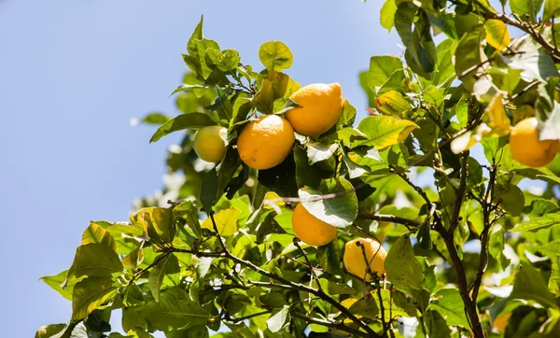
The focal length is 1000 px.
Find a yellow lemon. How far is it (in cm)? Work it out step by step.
Position in the image: (265, 142)
Endpoints: (241, 159), (289, 124)
Size in the image = sqrt((289 - 241)^2 + (159 - 124)^2) = 59 px
True size: about 6.8 cm
Depth = focal length * true size / size in the image = 1000 * 6.8 / 59 = 115.3 cm
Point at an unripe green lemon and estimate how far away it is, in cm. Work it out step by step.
Position in the image: (211, 143)
Endpoints: (205, 161), (217, 125)
Size in the image = sqrt((217 - 205)^2 + (161 - 125)^2) = 38 px
True size: about 4.4 cm
Depth = focal length * true size / size in the image = 1000 * 4.4 / 38 = 115.8 cm
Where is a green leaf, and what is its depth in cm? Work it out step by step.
Position in the image: (174, 311)
Endpoints: (137, 310), (208, 314)
Size in the image = sqrt((208 - 137)^2 + (314 - 310)^2) = 71 px
True size: about 9.0 cm
Depth = focal length * true size / size in the image = 1000 * 9.0 / 71 = 126.8 cm
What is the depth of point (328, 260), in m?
1.310
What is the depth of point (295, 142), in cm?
118.3
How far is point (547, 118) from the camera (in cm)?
97.2
